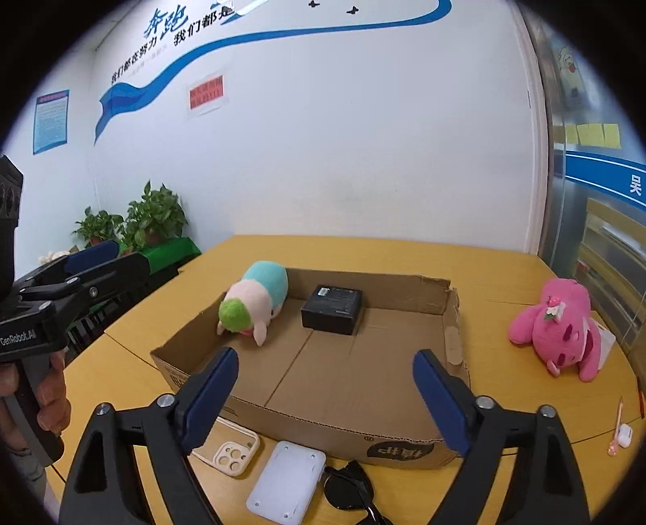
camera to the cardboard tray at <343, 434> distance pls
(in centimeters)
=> That's 21.2 centimeters.
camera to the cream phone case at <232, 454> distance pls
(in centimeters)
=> That's 25.4 centimeters.
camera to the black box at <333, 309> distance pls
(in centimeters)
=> That's 46.1 centimeters.
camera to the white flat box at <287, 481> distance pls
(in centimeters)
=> That's 20.7 centimeters.
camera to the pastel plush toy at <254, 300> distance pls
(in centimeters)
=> That's 43.4 centimeters.
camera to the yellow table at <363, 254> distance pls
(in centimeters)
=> That's 81.6 centimeters.
